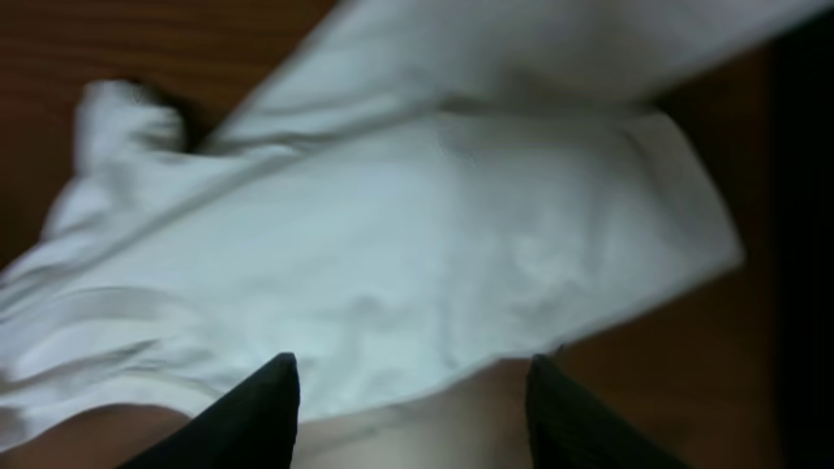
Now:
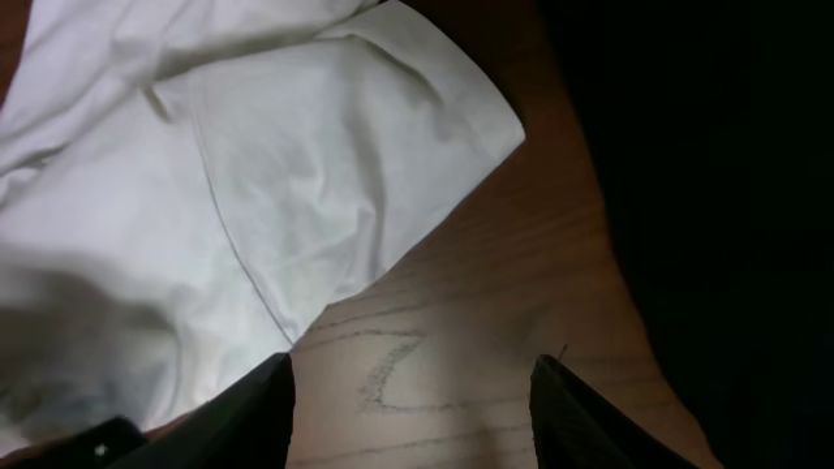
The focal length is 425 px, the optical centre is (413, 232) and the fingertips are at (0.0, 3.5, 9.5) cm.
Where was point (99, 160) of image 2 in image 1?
[366, 163]
